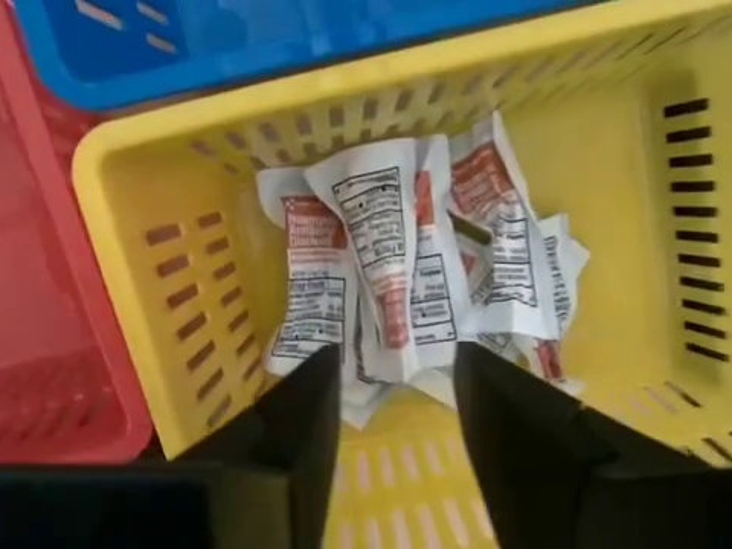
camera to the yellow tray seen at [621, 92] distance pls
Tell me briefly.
The yellow tray seen at [621, 92] lies at roughly 5.4 inches from the camera.

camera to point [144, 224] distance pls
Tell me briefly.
Point [144, 224] lies at roughly 3.7 inches from the camera.

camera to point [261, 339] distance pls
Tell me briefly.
Point [261, 339] lies at roughly 5.6 inches from the camera.

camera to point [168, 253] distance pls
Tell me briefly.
Point [168, 253] lies at roughly 4.1 inches from the camera.

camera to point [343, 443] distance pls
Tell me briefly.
Point [343, 443] lies at roughly 6.0 inches from the camera.

